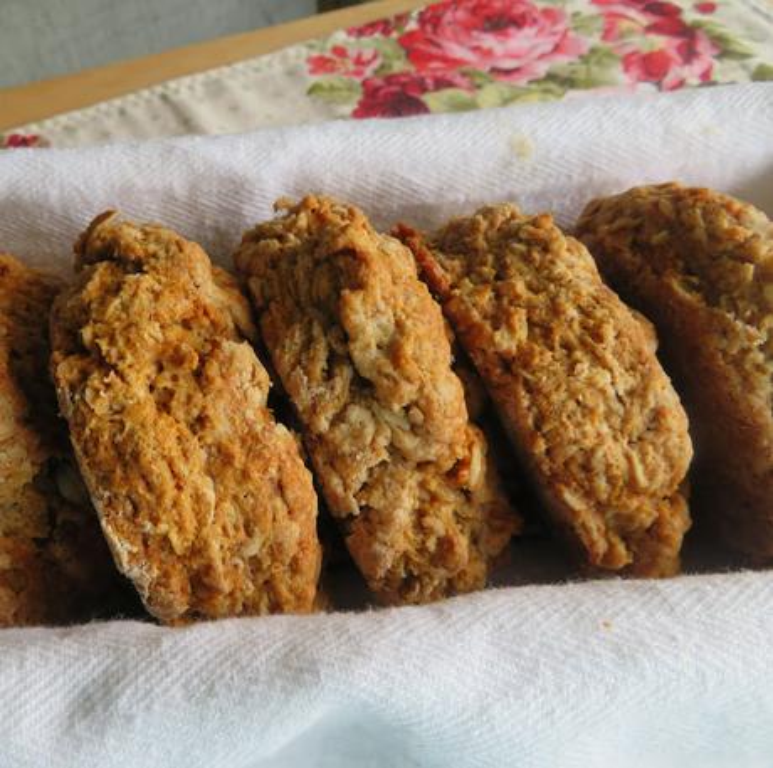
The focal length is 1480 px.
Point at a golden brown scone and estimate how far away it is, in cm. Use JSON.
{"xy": [182, 431], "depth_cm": 23.4}
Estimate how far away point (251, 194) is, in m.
0.30
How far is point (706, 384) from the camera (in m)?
0.26
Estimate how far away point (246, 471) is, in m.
0.24
